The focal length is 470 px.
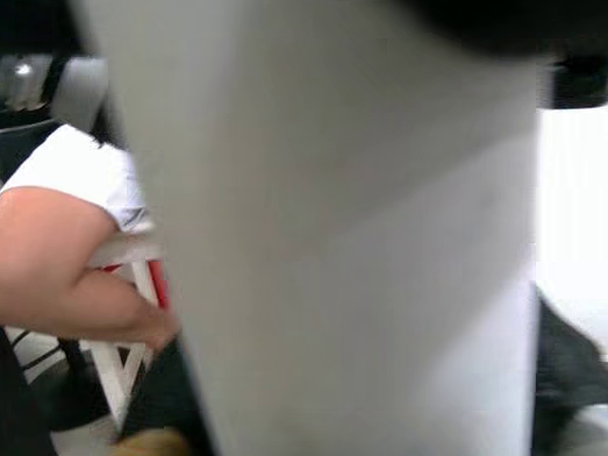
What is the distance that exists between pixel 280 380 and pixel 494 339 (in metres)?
0.027

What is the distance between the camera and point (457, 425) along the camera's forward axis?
60 mm

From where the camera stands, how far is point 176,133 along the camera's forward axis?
55 mm

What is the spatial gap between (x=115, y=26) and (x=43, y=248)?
66.4cm

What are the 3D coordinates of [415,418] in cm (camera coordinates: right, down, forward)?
(1.4, 2.4, 5.8)

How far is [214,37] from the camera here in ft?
0.166

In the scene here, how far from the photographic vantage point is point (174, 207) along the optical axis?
61 millimetres

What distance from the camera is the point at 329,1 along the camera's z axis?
49mm

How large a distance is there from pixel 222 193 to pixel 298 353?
0.021 m

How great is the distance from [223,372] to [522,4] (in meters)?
0.058

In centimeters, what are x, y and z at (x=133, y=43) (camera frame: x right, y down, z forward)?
(-1.8, -1.9, 4.9)

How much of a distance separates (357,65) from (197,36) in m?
0.018

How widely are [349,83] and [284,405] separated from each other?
41 millimetres

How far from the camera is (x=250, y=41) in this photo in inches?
1.99

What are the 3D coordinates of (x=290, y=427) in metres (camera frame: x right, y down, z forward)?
(-0.002, 0.027, 0.062)

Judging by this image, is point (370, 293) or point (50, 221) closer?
point (370, 293)

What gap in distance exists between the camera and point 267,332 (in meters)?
0.057

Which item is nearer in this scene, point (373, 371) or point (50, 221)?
point (373, 371)

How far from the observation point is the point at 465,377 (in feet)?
0.188

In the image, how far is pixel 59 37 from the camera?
60 mm

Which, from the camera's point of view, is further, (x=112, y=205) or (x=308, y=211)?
(x=112, y=205)
